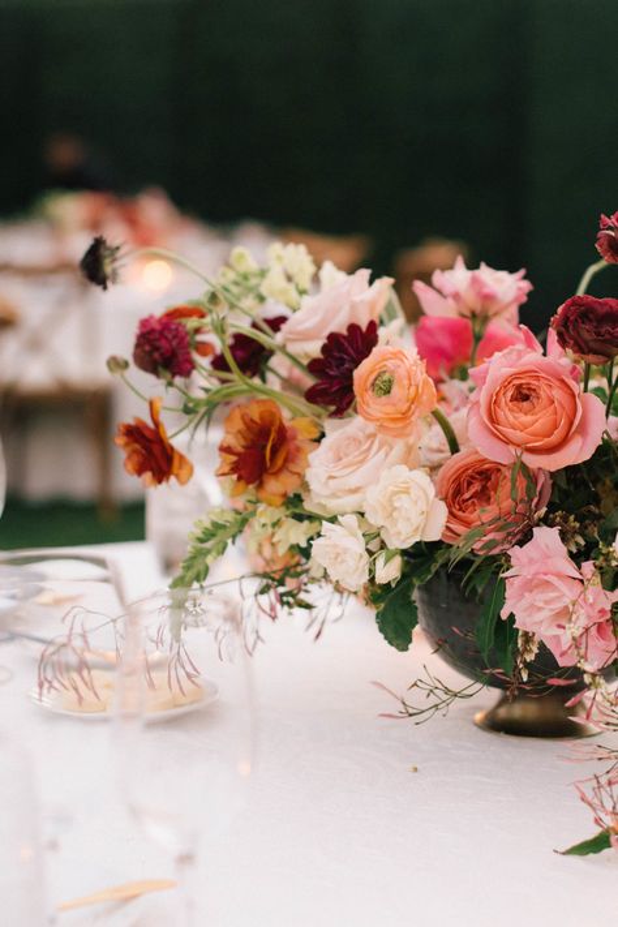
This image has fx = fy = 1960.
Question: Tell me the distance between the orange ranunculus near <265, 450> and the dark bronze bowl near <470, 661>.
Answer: 0.7ft

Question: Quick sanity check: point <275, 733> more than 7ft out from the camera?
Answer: no

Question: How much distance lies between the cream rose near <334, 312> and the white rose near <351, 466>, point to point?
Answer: 0.4ft

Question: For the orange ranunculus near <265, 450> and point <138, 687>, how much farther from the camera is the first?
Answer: 1.1ft

